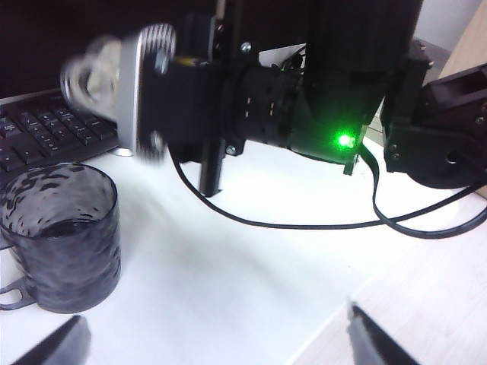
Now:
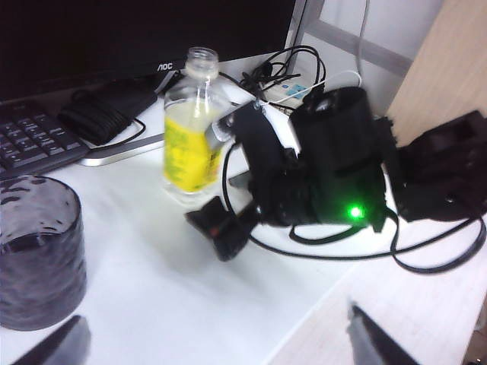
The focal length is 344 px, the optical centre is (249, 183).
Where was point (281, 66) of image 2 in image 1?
hidden
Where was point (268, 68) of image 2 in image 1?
[298, 60]
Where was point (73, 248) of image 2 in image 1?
[109, 235]
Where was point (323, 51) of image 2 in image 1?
hidden
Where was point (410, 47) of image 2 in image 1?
[448, 38]
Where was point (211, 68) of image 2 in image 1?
hidden
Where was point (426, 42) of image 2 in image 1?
[466, 32]
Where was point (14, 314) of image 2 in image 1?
[52, 297]
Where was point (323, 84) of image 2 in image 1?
hidden
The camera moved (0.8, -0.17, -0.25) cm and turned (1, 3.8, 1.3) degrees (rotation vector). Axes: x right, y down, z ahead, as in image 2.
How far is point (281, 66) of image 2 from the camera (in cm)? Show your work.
In image 1: hidden, so can't triangulate
Depth by eye ≈ 80.5 cm
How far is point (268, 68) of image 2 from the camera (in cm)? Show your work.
In image 1: (298, 60)
Lens distortion: small
With the camera's turn undone = (298, 60) rotated by (-1, -3.8, -1.3) degrees = (272, 67)
Disparity in x = 272 − 268 = 4 px, too small to triangulate
Depth by eye ≈ 78.4 cm
